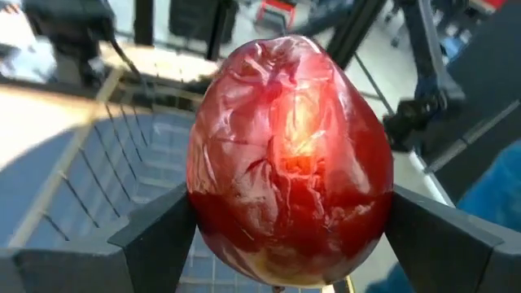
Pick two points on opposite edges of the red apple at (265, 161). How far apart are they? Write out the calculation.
Real size ≈ 7.1 cm
Endpoints: (186, 161), (392, 161)
Size in the image = 392 - 186 = 206 px
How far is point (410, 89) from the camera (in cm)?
307.0
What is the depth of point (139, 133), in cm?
37.5
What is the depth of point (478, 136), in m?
1.696
